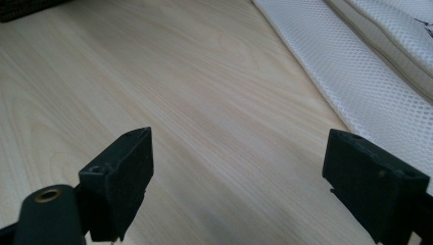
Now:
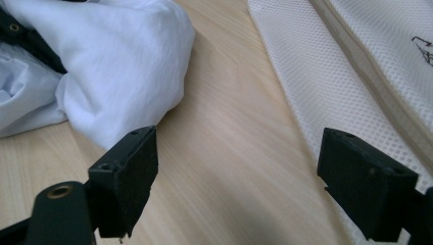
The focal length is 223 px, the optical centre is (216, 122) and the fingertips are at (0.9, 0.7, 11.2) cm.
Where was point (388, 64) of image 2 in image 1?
[403, 34]
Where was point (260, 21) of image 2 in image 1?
[268, 9]
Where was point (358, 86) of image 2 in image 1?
[374, 58]
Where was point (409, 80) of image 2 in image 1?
[426, 46]
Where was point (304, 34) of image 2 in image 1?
[312, 17]
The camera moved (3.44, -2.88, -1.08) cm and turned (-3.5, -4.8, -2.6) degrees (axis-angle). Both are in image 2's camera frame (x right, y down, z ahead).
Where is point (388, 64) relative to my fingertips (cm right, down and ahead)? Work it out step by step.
Match in image 1: (403, 34)
Lens distortion: small
Without the rotation = (403, 34) rotated by (3.5, 4.8, 2.6) degrees = (448, 20)
Shift in x = 448 − 388 = 60 px
Pixels from centre = 448 − 216 = 232 px
Depth = (focal length × move right − pixels from centre × move ahead) ÷ shift = (223 × 3.44 − 232 × (-1.08)) ÷ 60 = (767.12 − (-250.56)) ÷ 60 = 1017.68 ÷ 60 = 17.0 cm
Right of the camera ≈ 13.3 cm
Down from the camera ≈ -4.5 cm
From the fingertips = (right, down, depth) − fingertips = (13.3, -4.5, 17.0) − (0.9, 0.7, 11.2) = (12.4, -5.2, 5.8) cm
Would the fingertips close on that exact spot? no
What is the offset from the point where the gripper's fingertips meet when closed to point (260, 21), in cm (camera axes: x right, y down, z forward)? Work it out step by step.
Match in image 1: (268, 9)
Lens distortion: small
Without the rotation = (268, 9) rotated by (3.5, 4.8, 2.6) degrees = (296, -9)
Shift in x = 296 − 260 = 36 px
Pixels from centre = 296 − 216 = 80 px
Depth = (focal length × move right − pixels from centre × move ahead) ÷ shift = (223 × 3.44 − 80 × (-1.08)) ÷ 36 = (767.12 − (-86.4)) ÷ 36 = 853.52 ÷ 36 = 23.7 cm
Right of the camera = (x − centre x) × depth ÷ focal length = (260 − 216) × 23.7 ÷ 223 = 4.7 cm
Down from the camera = (y − centre y) × depth ÷ focal length = (21 − 122) × 23.7 ÷ 223 = -10.7 cm
From the fingertips = (right, down, depth) − fingertips = (4.7, -10.7, 23.7) − (0.9, 0.7, 11.2) = (3.8, -11.4, 12.5) cm
Would the fingertips close on that exact spot? no
